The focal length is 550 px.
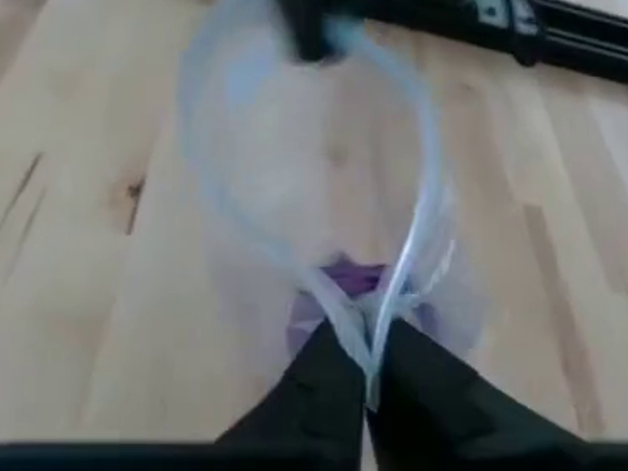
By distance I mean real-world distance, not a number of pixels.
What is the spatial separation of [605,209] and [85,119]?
0.320 m

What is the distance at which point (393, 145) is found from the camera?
34.6 cm

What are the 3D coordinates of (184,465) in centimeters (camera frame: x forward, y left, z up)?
(3.5, 0.8, -1.4)

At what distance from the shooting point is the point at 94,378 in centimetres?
21.8

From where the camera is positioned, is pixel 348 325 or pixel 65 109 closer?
pixel 348 325

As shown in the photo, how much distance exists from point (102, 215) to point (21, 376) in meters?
0.084

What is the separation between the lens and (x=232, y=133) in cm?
31.9

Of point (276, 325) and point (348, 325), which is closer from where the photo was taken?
point (348, 325)

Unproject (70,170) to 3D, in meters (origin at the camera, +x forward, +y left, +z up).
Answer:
(0.275, 0.121, 0.032)

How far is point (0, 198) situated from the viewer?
25.6cm

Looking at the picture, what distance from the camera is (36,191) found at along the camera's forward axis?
0.262 meters

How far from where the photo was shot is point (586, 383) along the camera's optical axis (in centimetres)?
27.5

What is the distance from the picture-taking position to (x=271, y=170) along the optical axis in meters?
0.309

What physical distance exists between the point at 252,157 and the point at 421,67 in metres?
0.167

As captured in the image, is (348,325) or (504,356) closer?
(348,325)

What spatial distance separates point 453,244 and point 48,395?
0.698ft

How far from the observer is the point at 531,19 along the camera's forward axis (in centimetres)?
43.3

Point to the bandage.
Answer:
[354,281]
